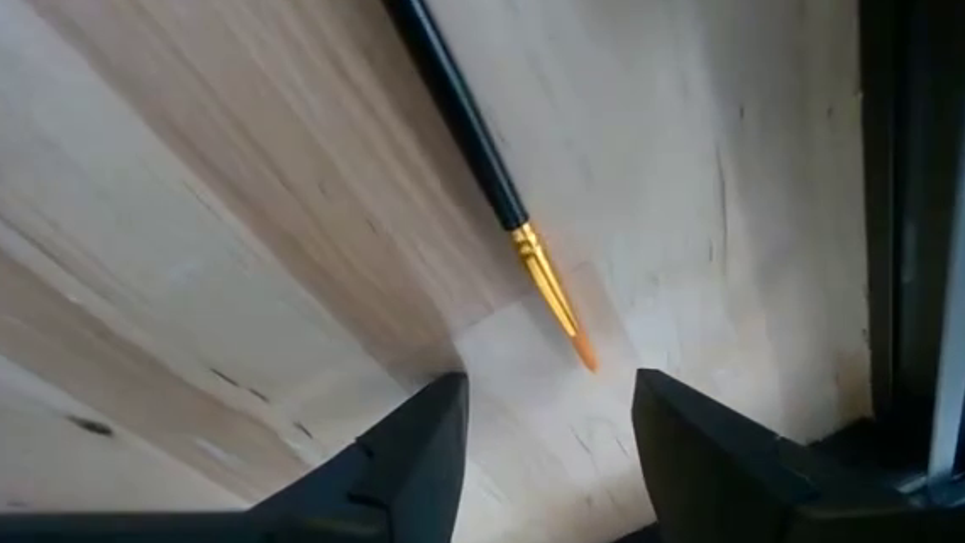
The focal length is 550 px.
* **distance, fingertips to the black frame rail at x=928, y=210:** 7.3 cm
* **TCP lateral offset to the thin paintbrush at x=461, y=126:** left: 1.6 cm
